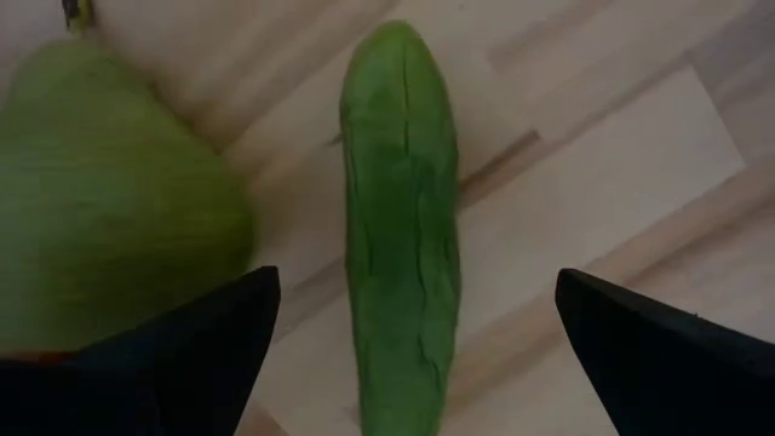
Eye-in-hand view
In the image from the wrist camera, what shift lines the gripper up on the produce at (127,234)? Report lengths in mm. left 77 mm / up 18 mm
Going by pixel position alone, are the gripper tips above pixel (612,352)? yes
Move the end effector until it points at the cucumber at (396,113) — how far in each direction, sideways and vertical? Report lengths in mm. left 8 mm / up 47 mm
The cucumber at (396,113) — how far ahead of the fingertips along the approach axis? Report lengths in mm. 11 mm
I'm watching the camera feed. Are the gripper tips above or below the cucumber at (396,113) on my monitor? below
